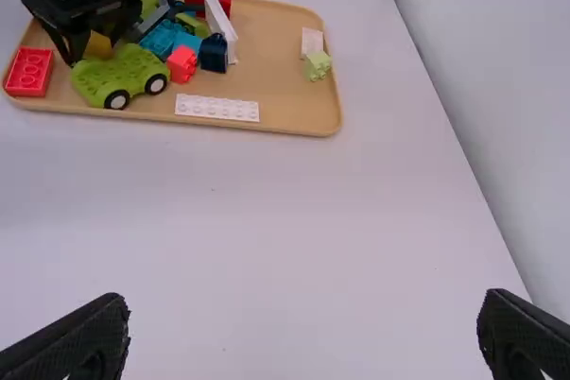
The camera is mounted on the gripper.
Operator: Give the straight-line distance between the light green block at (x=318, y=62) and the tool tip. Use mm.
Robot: Approx. 446 mm.
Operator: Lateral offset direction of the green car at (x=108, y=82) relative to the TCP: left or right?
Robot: Left.
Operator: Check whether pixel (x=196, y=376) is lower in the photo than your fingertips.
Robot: Yes.
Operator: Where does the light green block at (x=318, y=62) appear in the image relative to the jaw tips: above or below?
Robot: Above.
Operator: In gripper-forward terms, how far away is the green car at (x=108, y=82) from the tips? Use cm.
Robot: Approx. 32.7 cm.
